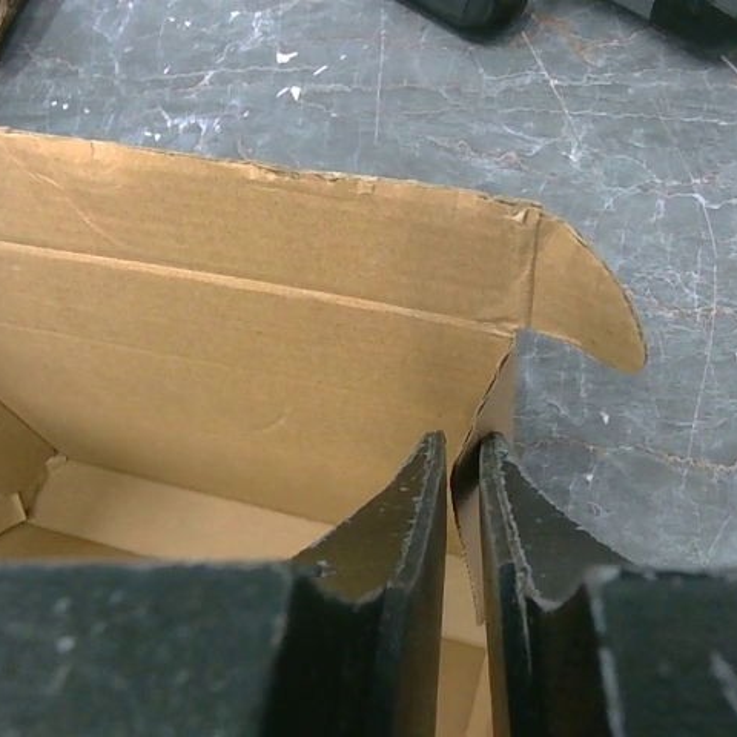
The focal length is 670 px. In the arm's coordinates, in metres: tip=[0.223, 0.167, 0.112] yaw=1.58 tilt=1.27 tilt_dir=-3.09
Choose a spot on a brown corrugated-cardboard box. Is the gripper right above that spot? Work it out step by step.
Brown corrugated-cardboard box: pixel (175, 337)
Where the gripper would land: (497, 519)
Error right in the image ≈ -0.074 m
Error up in the image ≈ 0.030 m
Image right, in the arm's axes = (cos(yaw), sin(yaw)) = (cos(1.58), sin(1.58)) = (-0.009, 1.000)
Image up, in the arm's axes = (-sin(yaw), cos(yaw)) = (-1.000, -0.009)
Move = error right × image right + error up × image up = -0.074 × (-0.009, 1.000) + 0.030 × (-1.000, -0.009) = (-0.029, -0.074) m
Goal = tip + move = (0.223, 0.167) + (-0.029, -0.074) = (0.194, 0.093) m
Length of the move = √((-0.029)² + (-0.074)²) = 0.079 m
Lined up (within 0.02 m)? 0.079 ≥ 0.02, so no
